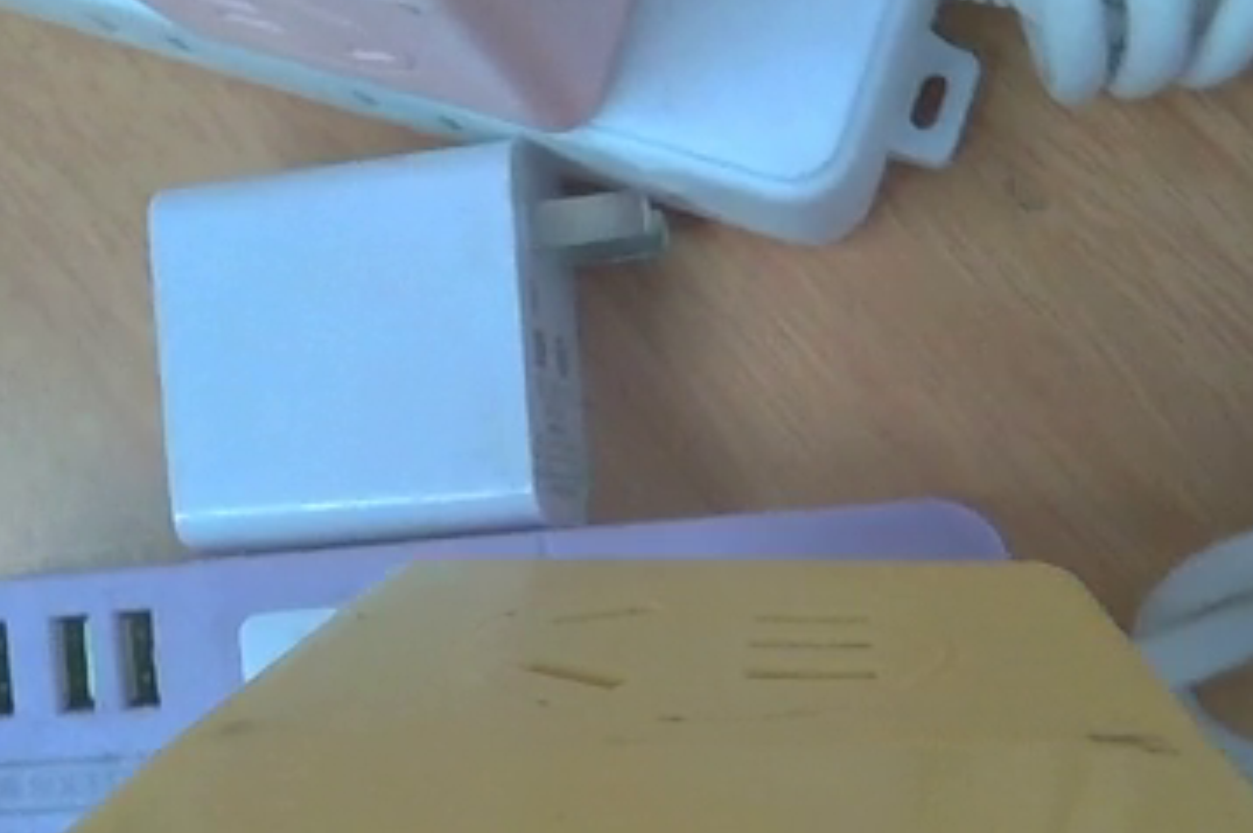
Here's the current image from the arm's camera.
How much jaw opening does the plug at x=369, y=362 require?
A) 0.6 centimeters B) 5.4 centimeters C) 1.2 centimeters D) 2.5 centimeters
B
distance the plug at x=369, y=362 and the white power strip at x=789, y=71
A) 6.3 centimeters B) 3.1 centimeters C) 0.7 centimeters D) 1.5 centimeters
A
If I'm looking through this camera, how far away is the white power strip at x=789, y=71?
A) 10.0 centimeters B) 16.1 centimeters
B
